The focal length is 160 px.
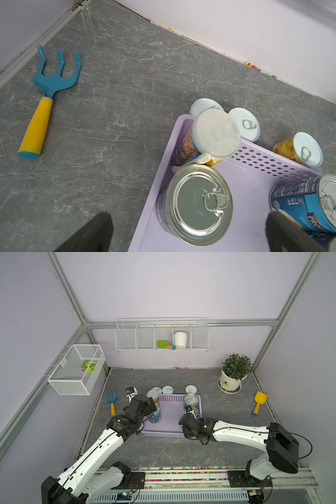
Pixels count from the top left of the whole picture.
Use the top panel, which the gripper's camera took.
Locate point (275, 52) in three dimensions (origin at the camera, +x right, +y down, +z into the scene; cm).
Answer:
(32.9, -21.0, 46.3)

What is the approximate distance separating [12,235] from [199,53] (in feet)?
1.67

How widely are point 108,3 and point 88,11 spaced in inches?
2.69

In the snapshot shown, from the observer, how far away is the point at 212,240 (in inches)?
6.83

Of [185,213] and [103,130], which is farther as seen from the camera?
[103,130]

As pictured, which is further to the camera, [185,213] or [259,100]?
[259,100]

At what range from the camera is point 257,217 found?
29.9 centimetres

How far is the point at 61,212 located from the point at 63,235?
30mm

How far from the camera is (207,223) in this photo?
0.18 metres

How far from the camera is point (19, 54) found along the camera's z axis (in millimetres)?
421

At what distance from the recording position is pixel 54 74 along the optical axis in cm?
36.3

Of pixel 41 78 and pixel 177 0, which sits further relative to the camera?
pixel 177 0

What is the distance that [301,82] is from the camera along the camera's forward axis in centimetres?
50.4

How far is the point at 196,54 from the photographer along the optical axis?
468mm

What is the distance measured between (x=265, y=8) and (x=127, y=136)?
0.45 metres

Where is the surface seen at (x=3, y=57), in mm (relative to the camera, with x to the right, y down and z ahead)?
(-347, -135, 390)

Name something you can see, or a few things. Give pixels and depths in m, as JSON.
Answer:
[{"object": "tall silver-topped blue tin", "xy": [199, 203], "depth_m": 0.185}, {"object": "white-capped tin", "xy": [216, 133], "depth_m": 0.199}]

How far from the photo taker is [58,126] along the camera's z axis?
32.0cm
